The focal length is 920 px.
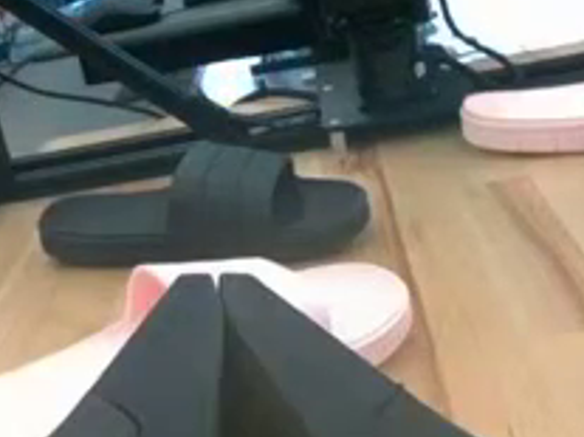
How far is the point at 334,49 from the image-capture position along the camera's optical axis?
886 millimetres

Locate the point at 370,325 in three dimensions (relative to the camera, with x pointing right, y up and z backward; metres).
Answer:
(0.036, -0.051, -0.463)

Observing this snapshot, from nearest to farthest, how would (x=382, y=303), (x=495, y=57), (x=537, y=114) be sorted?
(x=382, y=303)
(x=537, y=114)
(x=495, y=57)

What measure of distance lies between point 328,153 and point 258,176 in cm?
19.1

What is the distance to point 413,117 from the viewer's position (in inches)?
29.86

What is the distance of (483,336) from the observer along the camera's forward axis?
0.48 metres

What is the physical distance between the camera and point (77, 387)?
17.18 inches

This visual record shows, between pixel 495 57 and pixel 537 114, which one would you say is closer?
pixel 537 114

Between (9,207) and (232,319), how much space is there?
74.3 centimetres

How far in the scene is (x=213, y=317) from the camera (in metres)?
0.09

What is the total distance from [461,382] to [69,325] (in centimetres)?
24.4

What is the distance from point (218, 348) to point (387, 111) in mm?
695

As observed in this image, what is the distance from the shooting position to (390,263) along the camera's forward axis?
56.9 centimetres

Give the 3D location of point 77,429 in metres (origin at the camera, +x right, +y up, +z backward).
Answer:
(-0.016, -0.016, -0.067)

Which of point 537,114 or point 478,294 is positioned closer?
point 478,294

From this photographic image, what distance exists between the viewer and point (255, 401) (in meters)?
0.08

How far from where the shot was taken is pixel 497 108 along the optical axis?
2.327ft

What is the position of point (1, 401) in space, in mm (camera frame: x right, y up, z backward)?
(-141, -89, -433)

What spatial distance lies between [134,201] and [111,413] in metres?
0.59

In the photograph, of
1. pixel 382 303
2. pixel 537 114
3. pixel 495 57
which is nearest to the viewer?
pixel 382 303

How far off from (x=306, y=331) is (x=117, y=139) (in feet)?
2.53

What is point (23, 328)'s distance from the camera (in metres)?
0.57
